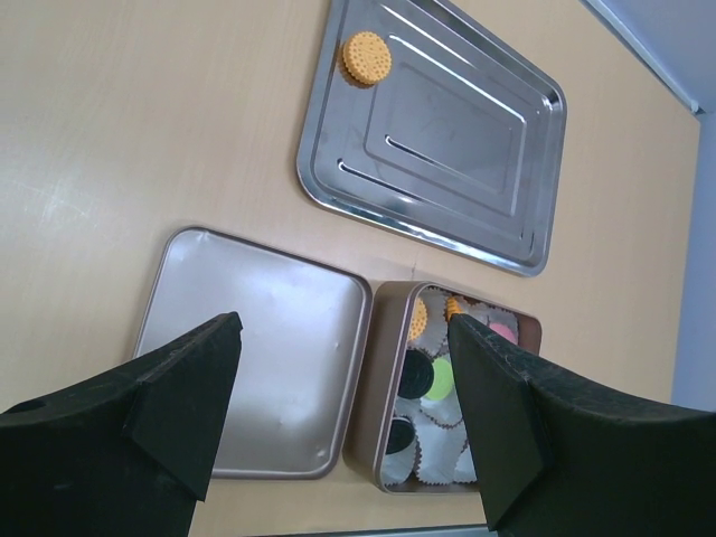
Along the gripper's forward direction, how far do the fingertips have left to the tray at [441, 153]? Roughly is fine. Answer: 0.31 meters
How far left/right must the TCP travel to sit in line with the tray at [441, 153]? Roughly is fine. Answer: 0.09 meters to the right
